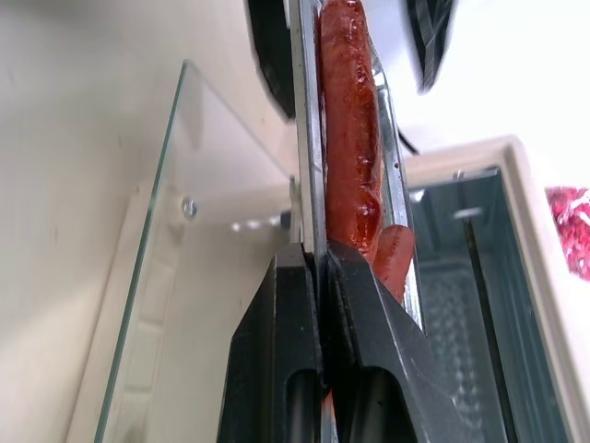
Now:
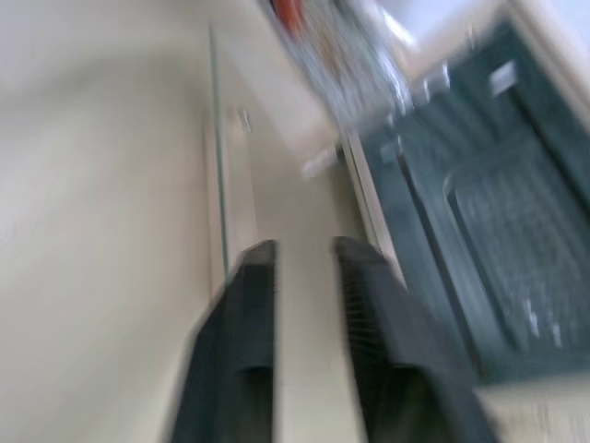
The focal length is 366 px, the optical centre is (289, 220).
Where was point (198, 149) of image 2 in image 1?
[115, 208]
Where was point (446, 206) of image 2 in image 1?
hidden
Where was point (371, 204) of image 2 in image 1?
hidden
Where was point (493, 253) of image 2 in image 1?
hidden
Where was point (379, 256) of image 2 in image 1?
on the gripper
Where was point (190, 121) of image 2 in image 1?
[116, 163]
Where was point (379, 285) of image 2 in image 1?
on the gripper
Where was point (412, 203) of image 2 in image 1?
hidden
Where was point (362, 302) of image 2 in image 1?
on the gripper
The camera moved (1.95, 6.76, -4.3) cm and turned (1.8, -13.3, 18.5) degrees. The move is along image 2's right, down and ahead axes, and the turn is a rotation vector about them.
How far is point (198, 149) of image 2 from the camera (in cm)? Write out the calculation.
In image 1: (115, 208)
Lens distortion: small
Without the rotation = (115, 208) rotated by (-1.8, 13.3, -18.5) degrees = (215, 259)
Parallax in y = 259 - 149 = 110 px
Pixels from centre = 259 - 220 = 39 px
Depth = (focal length * move down - pixels from centre * move ahead) / parallax = (366 * 6.76 - 39 * (-4.3)) / 110 = (2474.16 - (-167.7)) / 110 = 2641.86 / 110 = 24.0 cm
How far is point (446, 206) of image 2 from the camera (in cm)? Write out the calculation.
In image 1: hidden, so can't triangulate
Depth by eye ~ 36.6 cm
